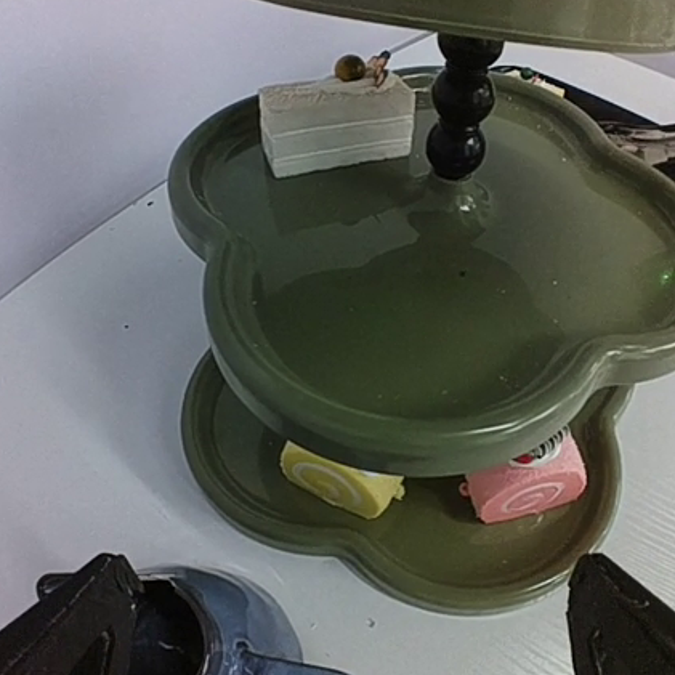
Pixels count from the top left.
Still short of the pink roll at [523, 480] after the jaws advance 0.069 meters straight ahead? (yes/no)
Yes

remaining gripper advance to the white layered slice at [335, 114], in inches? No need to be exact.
7 inches

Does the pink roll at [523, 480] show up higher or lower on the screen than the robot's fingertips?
Higher

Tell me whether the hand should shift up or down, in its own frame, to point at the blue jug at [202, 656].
Down

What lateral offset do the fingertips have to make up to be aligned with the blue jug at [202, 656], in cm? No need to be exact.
Left: 5 centimeters

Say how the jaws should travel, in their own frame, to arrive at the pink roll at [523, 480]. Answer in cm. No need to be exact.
Right: 8 centimeters, down: 8 centimeters, forward: 12 centimeters

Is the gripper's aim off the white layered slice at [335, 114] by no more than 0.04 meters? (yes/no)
No

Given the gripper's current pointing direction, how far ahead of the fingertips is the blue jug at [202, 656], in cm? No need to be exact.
3 centimeters

